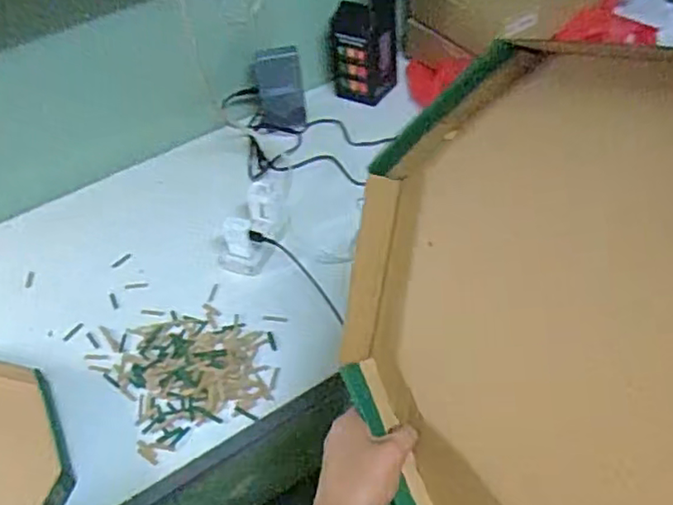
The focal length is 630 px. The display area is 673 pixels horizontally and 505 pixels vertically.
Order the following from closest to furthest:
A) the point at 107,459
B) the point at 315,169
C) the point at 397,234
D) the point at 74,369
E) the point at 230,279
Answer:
the point at 397,234
the point at 107,459
the point at 74,369
the point at 230,279
the point at 315,169

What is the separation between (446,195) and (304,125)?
65.6 cm

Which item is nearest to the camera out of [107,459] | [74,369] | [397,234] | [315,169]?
[397,234]

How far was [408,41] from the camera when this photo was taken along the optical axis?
3.732 ft

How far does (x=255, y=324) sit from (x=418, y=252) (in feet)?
1.228

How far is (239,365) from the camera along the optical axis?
767 millimetres

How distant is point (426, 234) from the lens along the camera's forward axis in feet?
1.580

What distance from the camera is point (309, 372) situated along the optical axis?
75.3 centimetres

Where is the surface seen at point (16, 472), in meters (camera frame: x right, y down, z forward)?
(-0.494, 0.339, 0.976)

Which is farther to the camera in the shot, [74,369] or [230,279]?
[230,279]

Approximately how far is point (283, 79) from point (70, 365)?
22.29 inches

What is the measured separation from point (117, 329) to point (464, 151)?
0.558 metres

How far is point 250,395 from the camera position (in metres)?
0.736

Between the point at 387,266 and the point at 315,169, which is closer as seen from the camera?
the point at 387,266

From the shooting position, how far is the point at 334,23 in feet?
3.483

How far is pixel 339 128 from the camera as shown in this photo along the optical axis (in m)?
1.084

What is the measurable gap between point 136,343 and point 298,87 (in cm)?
51.6

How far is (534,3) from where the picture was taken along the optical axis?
1039mm

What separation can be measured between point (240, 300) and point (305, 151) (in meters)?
0.316

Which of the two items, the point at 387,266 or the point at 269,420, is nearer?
the point at 387,266

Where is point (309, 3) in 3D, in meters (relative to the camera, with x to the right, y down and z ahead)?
(-0.045, -0.412, 1.046)

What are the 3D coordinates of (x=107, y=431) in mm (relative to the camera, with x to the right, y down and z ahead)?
(-260, 204, 720)

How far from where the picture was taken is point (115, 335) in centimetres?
81.8
